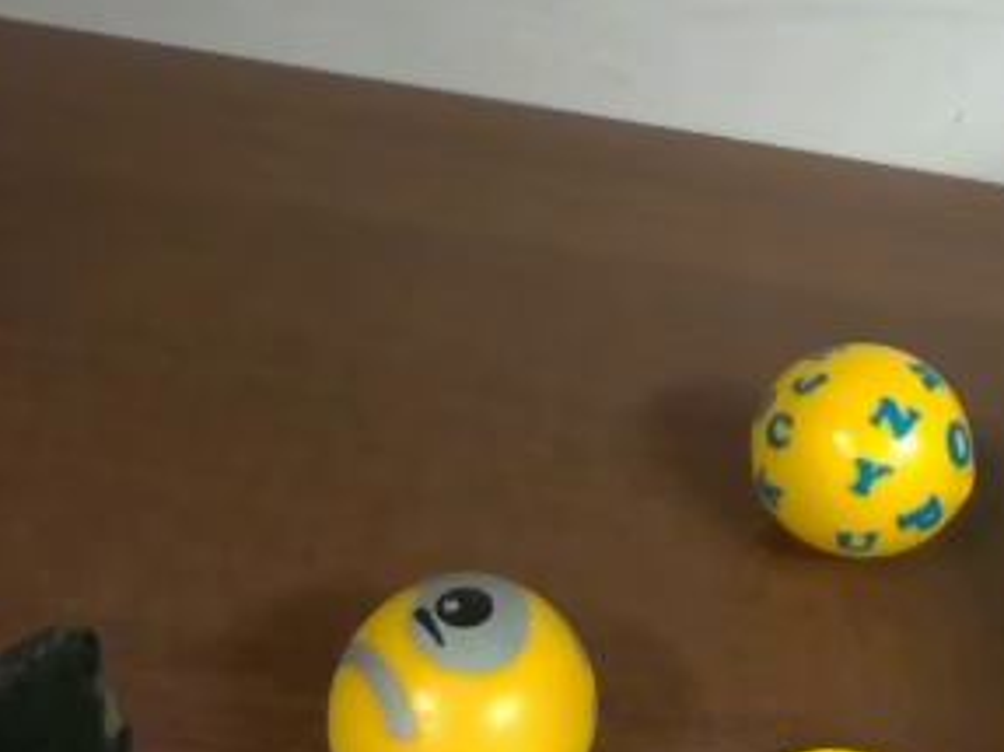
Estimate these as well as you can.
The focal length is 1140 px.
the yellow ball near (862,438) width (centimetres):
6.4
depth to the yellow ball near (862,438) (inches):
12.5
